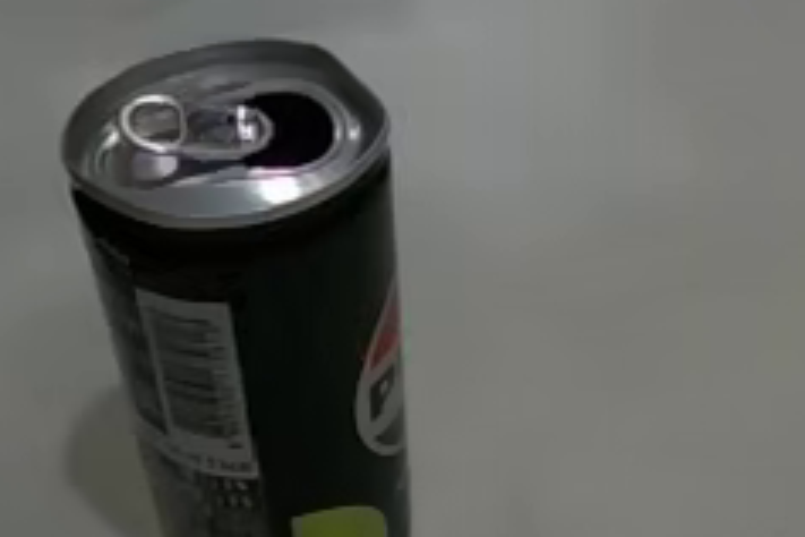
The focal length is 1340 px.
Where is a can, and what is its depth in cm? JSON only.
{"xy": [239, 243], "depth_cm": 19.7}
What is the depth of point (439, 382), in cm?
31.2
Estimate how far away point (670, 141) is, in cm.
38.3
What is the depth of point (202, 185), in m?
0.20
